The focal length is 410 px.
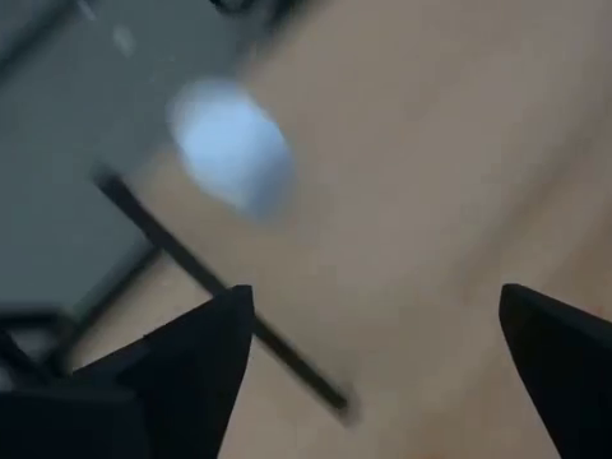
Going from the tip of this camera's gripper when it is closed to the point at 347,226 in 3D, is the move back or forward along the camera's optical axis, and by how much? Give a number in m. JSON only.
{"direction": "forward", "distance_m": 0.287}

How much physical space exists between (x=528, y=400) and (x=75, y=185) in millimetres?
1334

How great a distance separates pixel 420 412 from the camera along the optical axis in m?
0.375

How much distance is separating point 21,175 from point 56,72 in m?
0.348

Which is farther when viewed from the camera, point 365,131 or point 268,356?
point 268,356

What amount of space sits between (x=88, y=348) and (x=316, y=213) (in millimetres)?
255

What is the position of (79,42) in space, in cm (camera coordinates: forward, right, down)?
(138.7, -72.3, -60.0)

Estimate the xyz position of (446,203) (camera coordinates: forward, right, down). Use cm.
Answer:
(39.9, 14.0, -2.6)

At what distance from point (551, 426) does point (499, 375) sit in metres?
0.336

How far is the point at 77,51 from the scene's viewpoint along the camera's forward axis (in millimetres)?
1383

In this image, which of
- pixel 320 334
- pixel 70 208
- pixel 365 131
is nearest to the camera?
pixel 365 131

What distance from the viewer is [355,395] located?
1.254 feet

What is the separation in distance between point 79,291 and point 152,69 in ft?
2.338

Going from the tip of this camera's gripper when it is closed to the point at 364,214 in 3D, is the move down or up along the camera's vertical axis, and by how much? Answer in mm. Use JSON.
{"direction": "up", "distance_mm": 34}

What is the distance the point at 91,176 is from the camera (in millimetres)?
1306

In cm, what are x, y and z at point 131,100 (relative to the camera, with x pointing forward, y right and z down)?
(133.6, -53.9, -40.4)

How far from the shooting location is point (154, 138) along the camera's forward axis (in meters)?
1.310

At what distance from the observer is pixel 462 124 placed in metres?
0.396

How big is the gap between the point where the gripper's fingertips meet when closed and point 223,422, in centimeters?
4.7

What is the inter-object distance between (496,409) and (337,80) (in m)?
0.332

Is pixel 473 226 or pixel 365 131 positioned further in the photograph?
pixel 473 226

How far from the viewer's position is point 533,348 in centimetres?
8.7

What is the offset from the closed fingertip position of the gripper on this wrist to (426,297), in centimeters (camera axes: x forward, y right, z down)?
(28.3, 9.8, 4.6)

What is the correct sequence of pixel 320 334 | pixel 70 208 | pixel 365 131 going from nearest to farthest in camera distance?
1. pixel 365 131
2. pixel 320 334
3. pixel 70 208

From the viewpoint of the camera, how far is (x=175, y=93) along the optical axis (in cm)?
132.5

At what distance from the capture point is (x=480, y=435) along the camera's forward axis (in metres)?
0.368

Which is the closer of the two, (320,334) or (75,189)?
(320,334)
